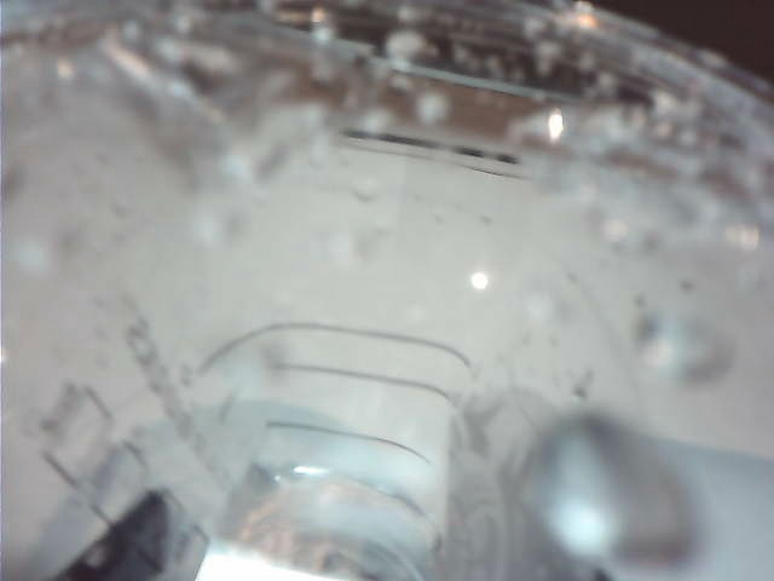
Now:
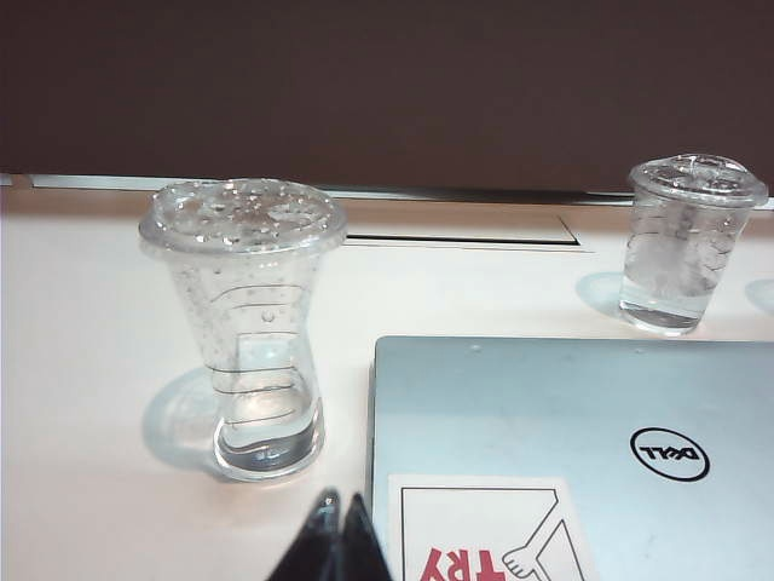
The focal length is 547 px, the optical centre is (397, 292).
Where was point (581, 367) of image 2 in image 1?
out of view
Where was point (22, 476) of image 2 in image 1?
out of view
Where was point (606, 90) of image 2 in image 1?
out of view
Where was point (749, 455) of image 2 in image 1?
out of view
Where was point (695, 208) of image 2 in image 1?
out of view
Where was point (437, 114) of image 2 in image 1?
out of view
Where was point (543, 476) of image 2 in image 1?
out of view
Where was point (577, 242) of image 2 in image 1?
out of view
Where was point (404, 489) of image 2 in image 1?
out of view
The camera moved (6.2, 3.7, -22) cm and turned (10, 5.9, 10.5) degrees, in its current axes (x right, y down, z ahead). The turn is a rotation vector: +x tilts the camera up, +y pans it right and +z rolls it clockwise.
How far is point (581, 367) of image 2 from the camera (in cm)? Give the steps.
Same point in image 1: out of view, so can't triangulate
Estimated depth ≈ 37.6 cm
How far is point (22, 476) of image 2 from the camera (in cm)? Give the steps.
Same point in image 1: out of view, so can't triangulate
Estimated depth ≈ 30.0 cm
